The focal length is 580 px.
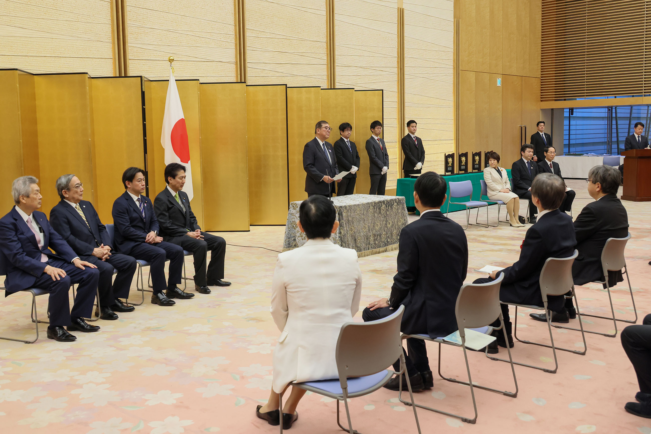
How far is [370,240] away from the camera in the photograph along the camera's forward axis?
704 cm

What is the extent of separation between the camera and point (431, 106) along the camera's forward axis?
1305 cm

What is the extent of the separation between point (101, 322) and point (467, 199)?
741 centimetres

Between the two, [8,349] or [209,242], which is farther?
[209,242]

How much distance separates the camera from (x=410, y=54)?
1247 cm

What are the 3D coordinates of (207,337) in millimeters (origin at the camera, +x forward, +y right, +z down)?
(4191, -851, 866)

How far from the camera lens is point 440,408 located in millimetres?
3018

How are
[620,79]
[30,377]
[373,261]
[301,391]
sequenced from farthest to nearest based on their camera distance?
[620,79]
[373,261]
[30,377]
[301,391]

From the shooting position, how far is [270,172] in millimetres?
9148

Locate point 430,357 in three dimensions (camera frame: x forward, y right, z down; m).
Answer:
(3.71, 0.67, 0.90)

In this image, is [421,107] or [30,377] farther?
[421,107]

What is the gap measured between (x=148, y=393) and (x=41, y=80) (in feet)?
16.7

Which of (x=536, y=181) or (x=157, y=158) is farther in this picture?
(x=157, y=158)

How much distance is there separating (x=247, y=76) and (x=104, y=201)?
3208 millimetres

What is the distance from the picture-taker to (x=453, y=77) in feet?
45.0

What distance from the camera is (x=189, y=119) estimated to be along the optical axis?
8.10m

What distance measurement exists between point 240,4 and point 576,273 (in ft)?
22.6

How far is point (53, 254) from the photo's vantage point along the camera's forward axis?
4340mm

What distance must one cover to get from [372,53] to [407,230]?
9.19 metres

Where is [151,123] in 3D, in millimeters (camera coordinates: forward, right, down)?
(7949, -2375, -1282)

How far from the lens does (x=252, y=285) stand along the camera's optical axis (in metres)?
5.64

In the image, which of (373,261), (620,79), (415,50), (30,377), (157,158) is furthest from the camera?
(620,79)

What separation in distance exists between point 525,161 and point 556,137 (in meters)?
8.51
